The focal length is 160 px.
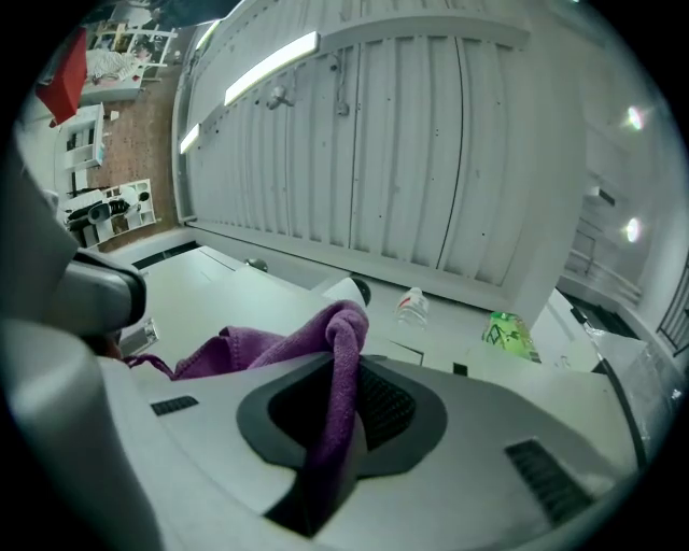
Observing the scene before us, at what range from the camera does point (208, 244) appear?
2.396 m

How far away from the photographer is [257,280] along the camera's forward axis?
0.214m

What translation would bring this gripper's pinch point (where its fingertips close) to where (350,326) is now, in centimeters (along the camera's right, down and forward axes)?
(1.0, -1.5, 0.4)

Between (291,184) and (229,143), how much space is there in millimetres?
1402

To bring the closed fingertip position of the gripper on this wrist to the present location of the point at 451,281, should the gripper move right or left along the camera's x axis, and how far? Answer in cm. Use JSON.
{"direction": "right", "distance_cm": 71.0}

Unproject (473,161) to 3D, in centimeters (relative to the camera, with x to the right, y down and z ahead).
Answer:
(77.0, -67.3, 71.6)

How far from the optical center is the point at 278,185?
57.98 inches

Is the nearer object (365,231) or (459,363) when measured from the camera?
(459,363)

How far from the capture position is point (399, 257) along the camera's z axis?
119.6 cm

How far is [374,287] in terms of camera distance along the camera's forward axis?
1.112m

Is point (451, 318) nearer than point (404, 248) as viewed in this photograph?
Yes

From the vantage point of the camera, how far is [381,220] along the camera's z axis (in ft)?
3.774

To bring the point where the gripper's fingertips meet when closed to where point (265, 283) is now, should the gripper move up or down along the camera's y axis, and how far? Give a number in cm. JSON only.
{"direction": "up", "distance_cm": 3.8}

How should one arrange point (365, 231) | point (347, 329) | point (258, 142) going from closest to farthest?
point (347, 329) < point (365, 231) < point (258, 142)

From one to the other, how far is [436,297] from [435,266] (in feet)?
0.740

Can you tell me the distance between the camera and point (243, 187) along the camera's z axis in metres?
1.734

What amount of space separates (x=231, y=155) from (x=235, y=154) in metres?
0.087

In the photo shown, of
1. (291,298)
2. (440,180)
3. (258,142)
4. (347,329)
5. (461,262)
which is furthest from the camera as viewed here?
(258,142)

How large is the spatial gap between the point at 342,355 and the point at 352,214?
124.5 centimetres

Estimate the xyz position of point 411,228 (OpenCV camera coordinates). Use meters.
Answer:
(0.464, -0.311, 1.074)

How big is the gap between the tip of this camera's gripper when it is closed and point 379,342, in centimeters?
5.8

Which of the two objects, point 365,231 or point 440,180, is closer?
point 440,180

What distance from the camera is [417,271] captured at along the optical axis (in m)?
1.061

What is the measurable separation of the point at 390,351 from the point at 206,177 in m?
3.680

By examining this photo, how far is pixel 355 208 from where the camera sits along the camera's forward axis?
120.0 cm

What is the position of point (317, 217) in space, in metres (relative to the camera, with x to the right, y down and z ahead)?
(-0.258, -0.494, 1.400)

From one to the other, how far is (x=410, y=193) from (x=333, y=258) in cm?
73.9
